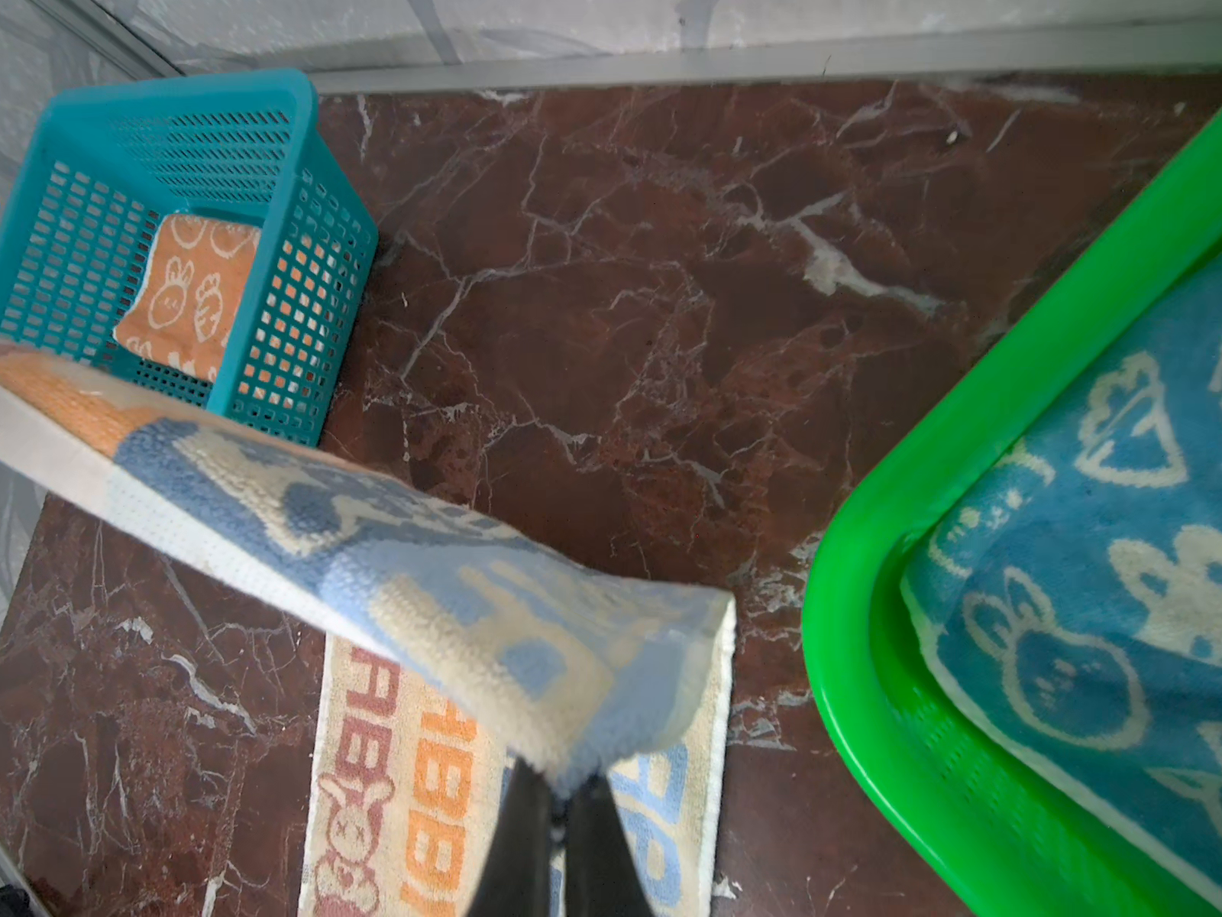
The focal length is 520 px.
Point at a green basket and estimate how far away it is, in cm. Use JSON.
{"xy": [1021, 851], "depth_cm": 15.0}
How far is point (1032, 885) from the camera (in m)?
0.141
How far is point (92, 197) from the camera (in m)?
0.473
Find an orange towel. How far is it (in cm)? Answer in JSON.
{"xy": [176, 326], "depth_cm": 46.0}
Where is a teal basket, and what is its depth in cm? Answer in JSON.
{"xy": [196, 144], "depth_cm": 40.6}
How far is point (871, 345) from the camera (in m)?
0.258
